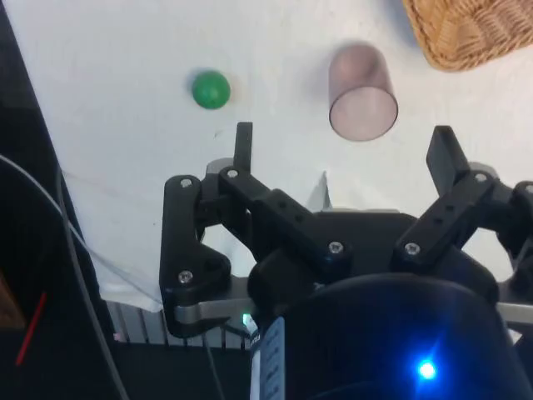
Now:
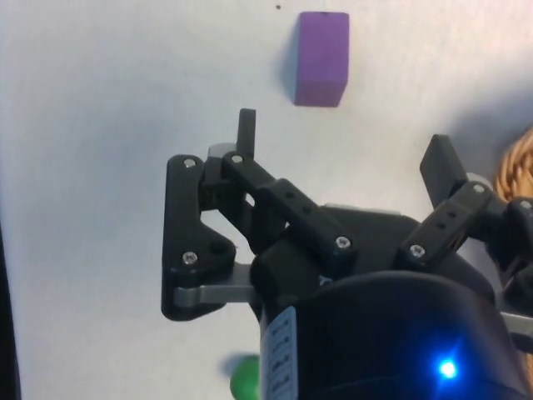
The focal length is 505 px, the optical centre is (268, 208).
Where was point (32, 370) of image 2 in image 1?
[44, 114]
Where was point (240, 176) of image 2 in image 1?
moved
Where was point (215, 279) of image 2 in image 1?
moved
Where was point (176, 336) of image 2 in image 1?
[137, 64]
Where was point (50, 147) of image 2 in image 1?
out of view
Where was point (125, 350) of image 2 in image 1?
[104, 84]
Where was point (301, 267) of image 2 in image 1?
moved
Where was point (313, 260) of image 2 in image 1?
moved
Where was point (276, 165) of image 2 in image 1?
out of view
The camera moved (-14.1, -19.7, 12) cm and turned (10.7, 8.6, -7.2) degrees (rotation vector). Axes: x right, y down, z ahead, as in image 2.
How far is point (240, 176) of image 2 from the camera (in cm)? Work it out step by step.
Match in image 1: it moved, so can't triangulate
Depth by eye ~ 16.9 cm
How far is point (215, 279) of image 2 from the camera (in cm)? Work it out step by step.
Match in image 1: it moved, so can't triangulate
Depth by eye ~ 14.6 cm
